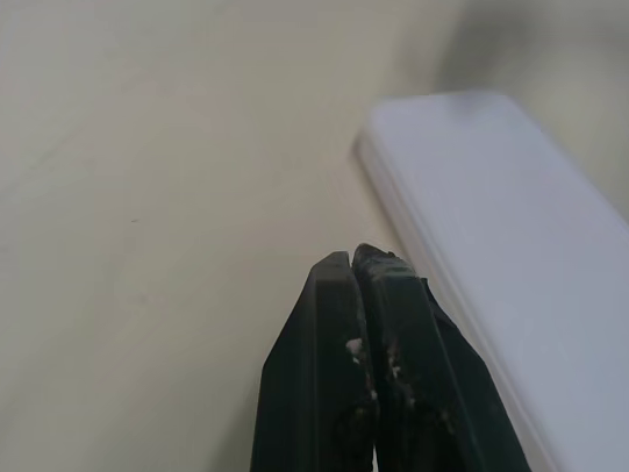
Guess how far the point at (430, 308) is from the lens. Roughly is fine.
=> Approximately 69mm.
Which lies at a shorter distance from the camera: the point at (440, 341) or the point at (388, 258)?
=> Closer: the point at (440, 341)
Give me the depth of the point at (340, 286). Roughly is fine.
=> Around 72mm.
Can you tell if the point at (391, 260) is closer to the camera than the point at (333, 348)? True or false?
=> False.
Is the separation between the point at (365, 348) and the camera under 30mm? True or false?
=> False.
